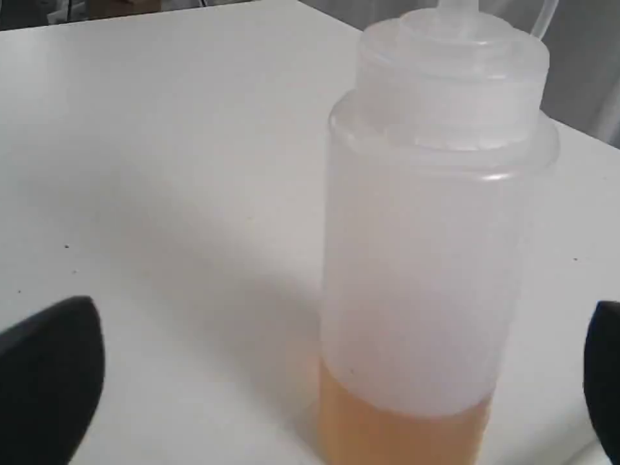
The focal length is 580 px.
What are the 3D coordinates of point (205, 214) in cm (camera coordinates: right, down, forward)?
(-6.9, -1.2, 38.3)

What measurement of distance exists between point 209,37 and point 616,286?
524 millimetres

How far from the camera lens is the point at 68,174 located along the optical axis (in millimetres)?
408

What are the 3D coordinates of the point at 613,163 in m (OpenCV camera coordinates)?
(0.263, -0.060, 0.489)

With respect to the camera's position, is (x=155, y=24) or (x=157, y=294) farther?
(x=155, y=24)

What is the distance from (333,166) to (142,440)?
0.478 ft

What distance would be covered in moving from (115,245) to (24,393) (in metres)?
0.27

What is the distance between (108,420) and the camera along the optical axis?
0.822 feet

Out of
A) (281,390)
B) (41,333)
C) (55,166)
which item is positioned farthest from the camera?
(55,166)

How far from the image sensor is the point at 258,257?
351 mm

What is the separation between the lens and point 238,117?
1.664ft

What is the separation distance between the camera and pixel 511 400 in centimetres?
27.4

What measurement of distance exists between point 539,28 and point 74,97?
906 millimetres

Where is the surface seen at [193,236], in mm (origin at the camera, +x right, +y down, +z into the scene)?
(-72, 2, 362)

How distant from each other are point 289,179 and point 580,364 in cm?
23.2

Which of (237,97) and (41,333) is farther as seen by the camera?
(237,97)

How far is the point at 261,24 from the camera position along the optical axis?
0.74 meters

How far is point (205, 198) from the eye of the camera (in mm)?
398

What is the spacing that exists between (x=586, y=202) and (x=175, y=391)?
33.1 cm

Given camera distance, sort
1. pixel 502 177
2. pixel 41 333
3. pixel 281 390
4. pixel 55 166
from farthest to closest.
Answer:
pixel 55 166 → pixel 281 390 → pixel 502 177 → pixel 41 333

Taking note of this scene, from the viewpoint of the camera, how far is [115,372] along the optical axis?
0.27 meters

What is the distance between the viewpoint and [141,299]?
1.025 feet

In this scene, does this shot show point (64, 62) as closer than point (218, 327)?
No
